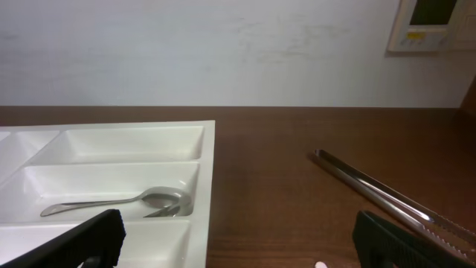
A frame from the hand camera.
Is the fingertip distance to the tray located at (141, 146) shorter than 63 centimetres?
yes
hmm, the spoon located at (161, 196)... left of my hand or right?
My answer: left.
Would the hand remain short of the spoon located at (161, 196) following a 30 centimetres forward move along its axis?
no
